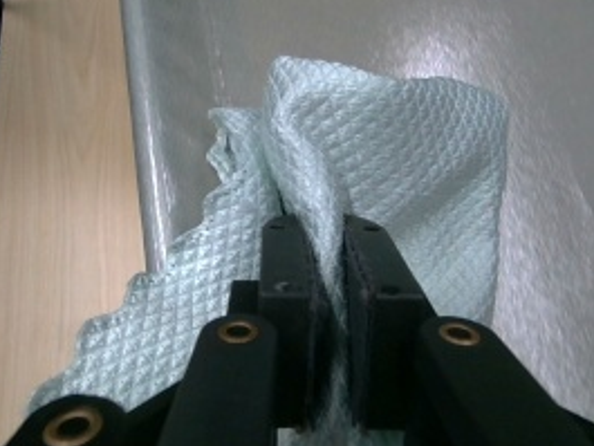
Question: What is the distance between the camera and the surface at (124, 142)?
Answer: 0.35 metres.

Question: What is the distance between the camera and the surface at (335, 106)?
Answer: 0.14 metres.

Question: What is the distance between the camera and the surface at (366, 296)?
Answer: 0.08 metres.

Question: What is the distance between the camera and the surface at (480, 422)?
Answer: 0.05 metres.

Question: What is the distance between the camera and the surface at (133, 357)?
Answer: 0.10 metres.

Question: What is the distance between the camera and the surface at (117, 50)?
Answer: 0.38 metres.

